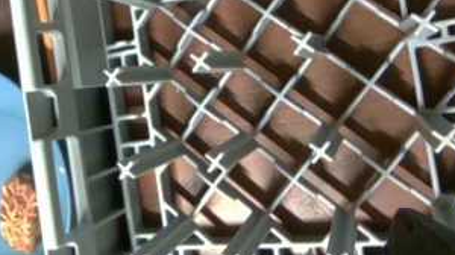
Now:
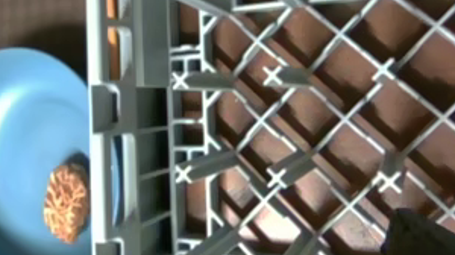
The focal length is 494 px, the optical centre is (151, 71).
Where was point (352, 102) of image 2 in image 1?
[286, 79]
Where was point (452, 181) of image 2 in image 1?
[387, 143]
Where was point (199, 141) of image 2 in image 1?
[145, 135]
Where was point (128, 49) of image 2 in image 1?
[61, 52]
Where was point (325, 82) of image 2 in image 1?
[259, 62]
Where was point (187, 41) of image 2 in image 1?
[122, 37]
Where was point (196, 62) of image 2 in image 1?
[133, 57]
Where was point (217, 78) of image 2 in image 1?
[154, 70]
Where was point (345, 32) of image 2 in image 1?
[271, 12]
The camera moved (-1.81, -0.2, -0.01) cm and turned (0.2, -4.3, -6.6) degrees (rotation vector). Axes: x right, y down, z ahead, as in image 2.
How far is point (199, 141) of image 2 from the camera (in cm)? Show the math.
In image 1: (145, 135)
Lens distortion: small
With the camera's turn undone = (145, 135) rotated by (-0.2, 4.3, 6.6) degrees = (175, 138)
Parallax in x = 175 - 199 = -24 px
Pixels from centre = 175 - 151 = 24 px
Depth = (focal length × move right - pixels from centre × move ahead) / parallax = (494 × (-1.81) - 24 × (-0.01)) / (-24) = (-894.14 - (-0.24)) / (-24) = -893.9 / (-24) = 37.2 cm
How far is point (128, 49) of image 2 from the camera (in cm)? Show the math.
In image 1: (61, 52)
Lens distortion: small
With the camera's turn undone = (61, 52) rotated by (-0.2, 4.3, 6.6) degrees = (101, 46)
Parallax in x = 101 - 128 = -27 px
Pixels from centre = 101 - 151 = -50 px
Depth = (focal length × move right - pixels from centre × move ahead) / parallax = (494 × (-1.81) - (-50) × (-0.01)) / (-27) = (-894.14 - 0.5) / (-27) = -894.64 / (-27) = 33.1 cm
